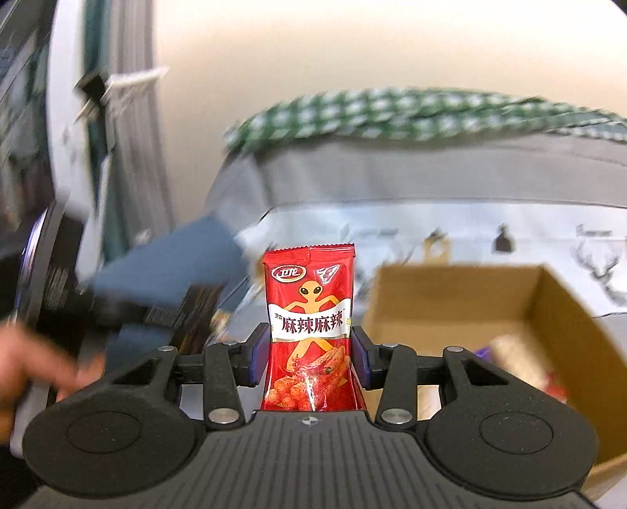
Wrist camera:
How much distance separates the camera from the spot at (456, 401)? Answer: 2.3 in.
How much distance separates the camera from the spot at (211, 370)? Answer: 3.0 in.
How much distance separates the camera from the spot at (336, 51)? Answer: 27.5 in.
How much distance separates the camera from the spot at (413, 232)? Answer: 25.0 in.
How much distance separates the camera from the spot at (542, 154)? Answer: 20.1 in.
How much distance separates the camera from the spot at (363, 233)? Answer: 26.2 in.
